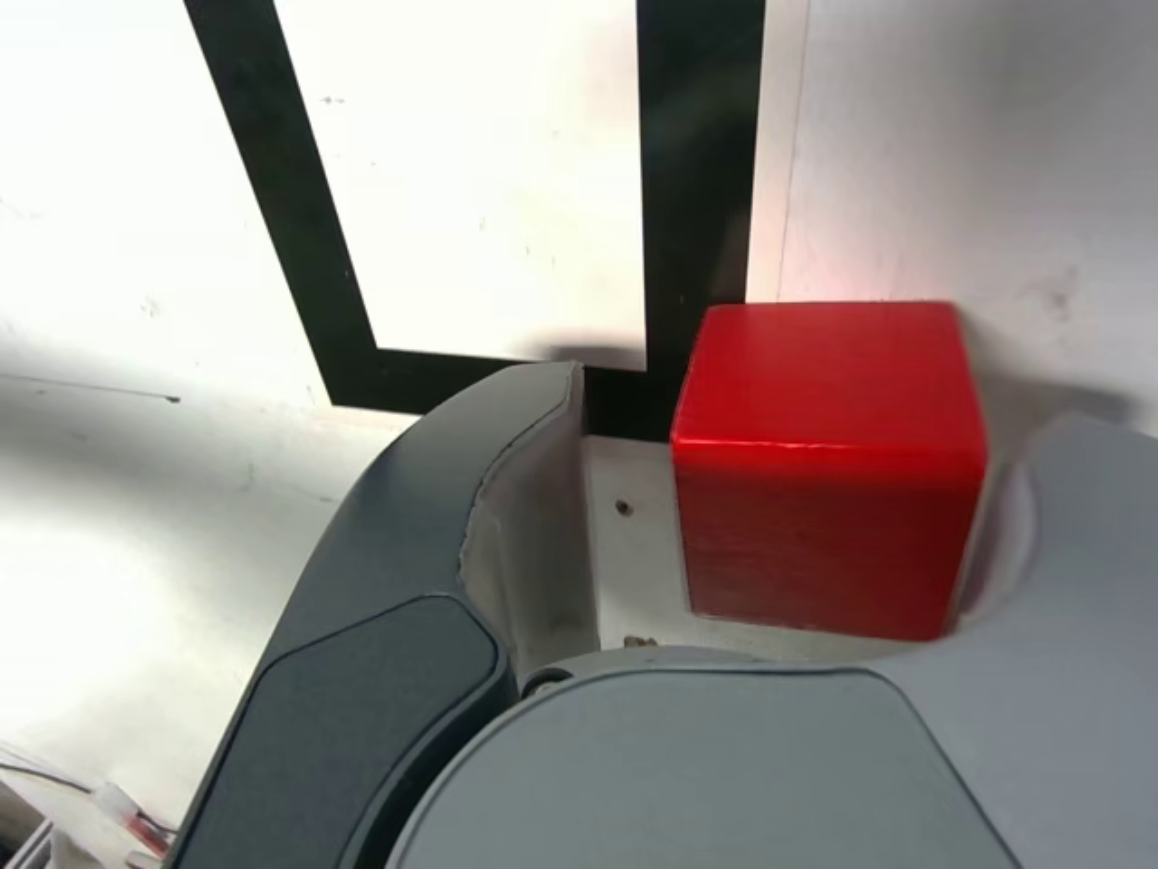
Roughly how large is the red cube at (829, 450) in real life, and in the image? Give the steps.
True size ≈ 5.4 cm
Edges: (829, 303), (829, 630)
Size in pixels = 630 - 303 = 327 px
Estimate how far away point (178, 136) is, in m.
0.138
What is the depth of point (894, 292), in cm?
11.7
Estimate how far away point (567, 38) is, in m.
0.107
